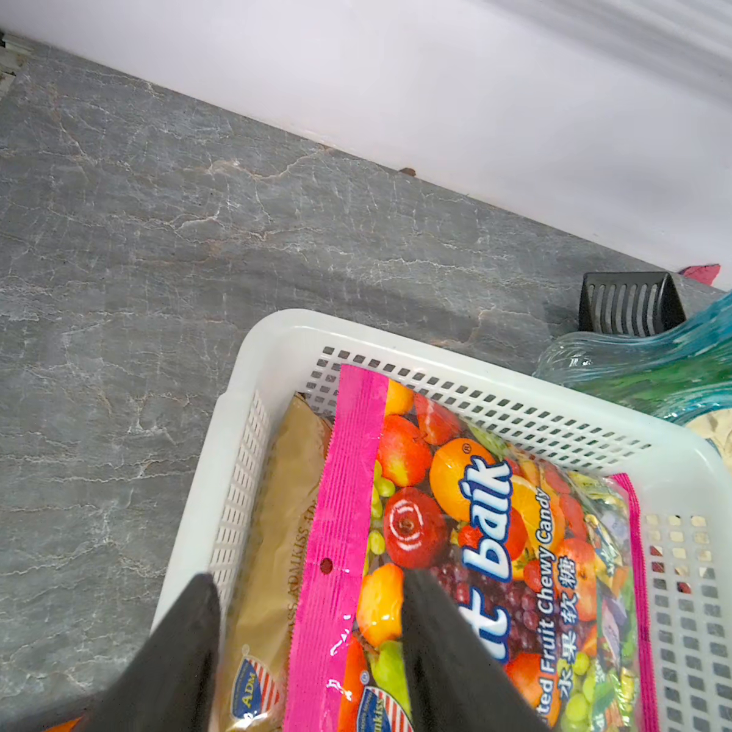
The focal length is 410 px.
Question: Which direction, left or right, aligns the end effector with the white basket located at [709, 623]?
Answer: Right.

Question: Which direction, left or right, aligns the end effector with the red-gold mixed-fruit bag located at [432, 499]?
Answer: Right.

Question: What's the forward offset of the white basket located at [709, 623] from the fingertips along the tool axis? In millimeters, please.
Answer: 103 mm.

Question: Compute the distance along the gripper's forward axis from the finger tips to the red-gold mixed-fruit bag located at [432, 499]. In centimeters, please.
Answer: 12.7 cm.

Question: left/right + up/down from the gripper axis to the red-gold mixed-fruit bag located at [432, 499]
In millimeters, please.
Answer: Right by 78 mm; down by 97 mm.

